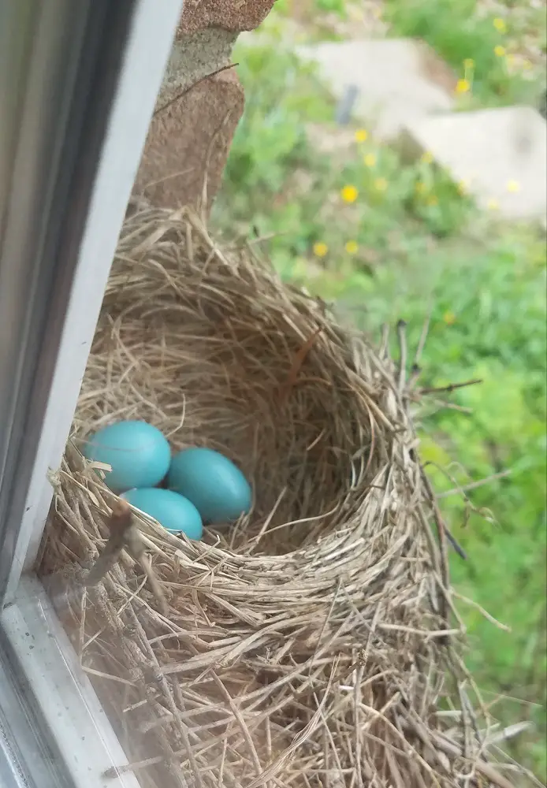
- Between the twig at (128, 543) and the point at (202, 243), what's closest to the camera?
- The twig at (128, 543)
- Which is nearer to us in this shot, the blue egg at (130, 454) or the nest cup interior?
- The blue egg
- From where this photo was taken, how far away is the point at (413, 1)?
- Around 393 mm
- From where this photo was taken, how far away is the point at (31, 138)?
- Around 206 mm
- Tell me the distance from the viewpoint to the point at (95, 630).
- Around 263 mm
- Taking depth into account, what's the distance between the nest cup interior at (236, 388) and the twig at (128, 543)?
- Around 134 mm
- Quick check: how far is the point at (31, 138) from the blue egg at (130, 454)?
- Around 127 mm
